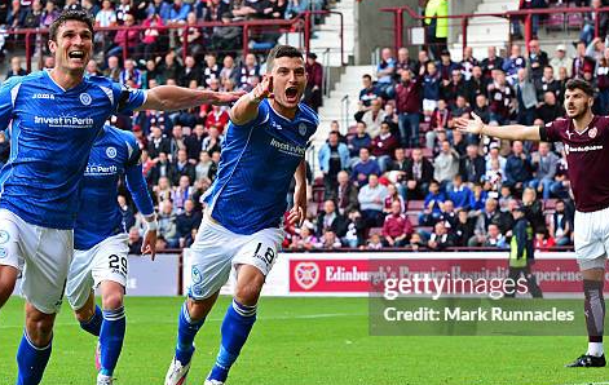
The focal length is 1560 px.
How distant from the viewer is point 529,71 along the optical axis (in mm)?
30211

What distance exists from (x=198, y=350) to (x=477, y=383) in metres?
4.91

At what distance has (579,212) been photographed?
1475 cm

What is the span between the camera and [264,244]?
36.3 feet

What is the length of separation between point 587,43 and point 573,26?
6.12 ft

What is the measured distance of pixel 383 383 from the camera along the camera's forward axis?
13162mm

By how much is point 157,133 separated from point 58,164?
2452 centimetres

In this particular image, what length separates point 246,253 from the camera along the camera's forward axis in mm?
10970

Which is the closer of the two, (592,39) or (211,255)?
(211,255)

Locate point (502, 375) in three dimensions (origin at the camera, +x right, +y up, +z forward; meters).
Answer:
(1.74, -1.61, 13.77)

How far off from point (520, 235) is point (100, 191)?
1098 cm

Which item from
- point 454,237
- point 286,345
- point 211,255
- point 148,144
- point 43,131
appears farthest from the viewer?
point 148,144

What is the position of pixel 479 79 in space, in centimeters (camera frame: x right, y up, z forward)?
(344, 223, 3083)

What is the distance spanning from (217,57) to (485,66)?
7239mm

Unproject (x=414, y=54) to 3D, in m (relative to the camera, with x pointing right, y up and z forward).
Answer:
(2.55, 3.19, 36.31)

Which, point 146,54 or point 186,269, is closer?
point 186,269

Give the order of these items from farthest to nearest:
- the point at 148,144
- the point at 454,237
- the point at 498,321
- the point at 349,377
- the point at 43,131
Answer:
the point at 148,144, the point at 454,237, the point at 498,321, the point at 349,377, the point at 43,131

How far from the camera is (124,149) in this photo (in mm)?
12343

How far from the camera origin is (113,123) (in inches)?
1317

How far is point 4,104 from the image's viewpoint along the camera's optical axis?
9297 mm

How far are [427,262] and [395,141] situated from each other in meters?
7.15

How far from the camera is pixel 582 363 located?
47.5 feet

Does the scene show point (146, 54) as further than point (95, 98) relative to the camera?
Yes
